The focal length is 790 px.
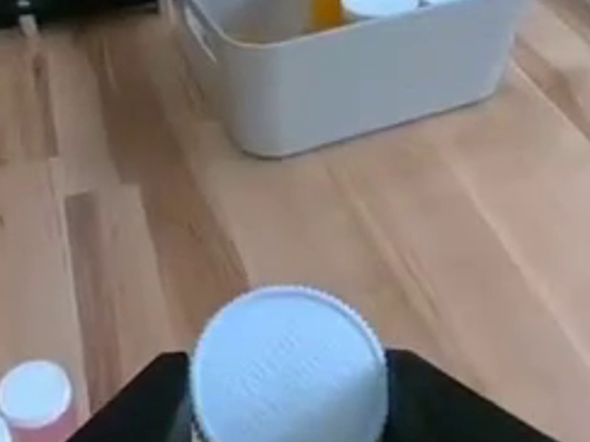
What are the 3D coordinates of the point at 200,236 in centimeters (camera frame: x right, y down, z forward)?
(-5.2, 0.9, 42.3)

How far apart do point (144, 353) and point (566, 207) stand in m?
0.238

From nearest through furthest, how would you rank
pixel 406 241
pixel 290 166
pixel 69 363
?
pixel 69 363 < pixel 406 241 < pixel 290 166

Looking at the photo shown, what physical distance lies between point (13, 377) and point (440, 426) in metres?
0.235

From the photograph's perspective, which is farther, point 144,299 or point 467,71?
point 467,71

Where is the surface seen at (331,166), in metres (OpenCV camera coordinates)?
(0.020, -0.031, 0.466)

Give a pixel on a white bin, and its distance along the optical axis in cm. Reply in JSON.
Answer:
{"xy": [350, 20], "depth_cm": 46.1}

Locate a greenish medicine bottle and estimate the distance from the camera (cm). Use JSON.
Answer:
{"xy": [282, 397], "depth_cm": 10.2}

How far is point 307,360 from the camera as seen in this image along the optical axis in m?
0.104

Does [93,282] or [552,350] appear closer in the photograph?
[552,350]

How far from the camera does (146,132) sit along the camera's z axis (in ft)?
1.614

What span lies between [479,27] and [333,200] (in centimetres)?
12.9

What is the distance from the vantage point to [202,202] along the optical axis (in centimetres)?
44.3

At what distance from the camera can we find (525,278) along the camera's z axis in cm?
40.0

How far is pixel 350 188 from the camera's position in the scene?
451mm

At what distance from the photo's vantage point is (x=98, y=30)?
58.9 centimetres

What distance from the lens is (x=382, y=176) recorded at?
1.508 ft

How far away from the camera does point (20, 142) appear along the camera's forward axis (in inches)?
19.16

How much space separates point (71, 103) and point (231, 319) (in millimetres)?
445
